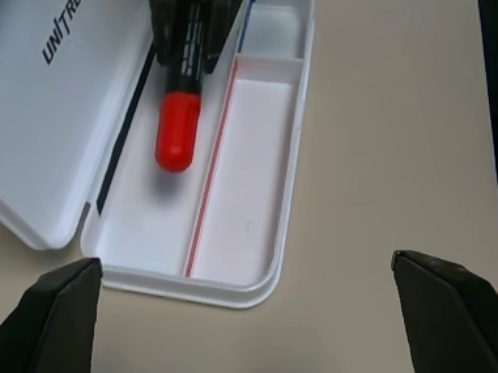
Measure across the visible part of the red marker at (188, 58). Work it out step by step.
True span ≈ 1.5 cm
Opposite edges: (170, 56), (203, 61)
Apparent span = √((203 - 170)² + (61 - 56)²) = 33 px
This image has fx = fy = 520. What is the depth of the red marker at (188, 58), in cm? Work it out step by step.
Distance = focal length · true span / apparent span = 520 · 1.5 / 33 = 23.6 cm
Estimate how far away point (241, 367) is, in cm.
20.6
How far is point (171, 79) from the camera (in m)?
0.23
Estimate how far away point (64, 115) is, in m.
0.22
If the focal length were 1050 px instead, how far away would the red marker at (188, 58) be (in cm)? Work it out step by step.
Distance = focal length · true span / apparent span = 1050 · 1.5 / 33 = 47.7 cm
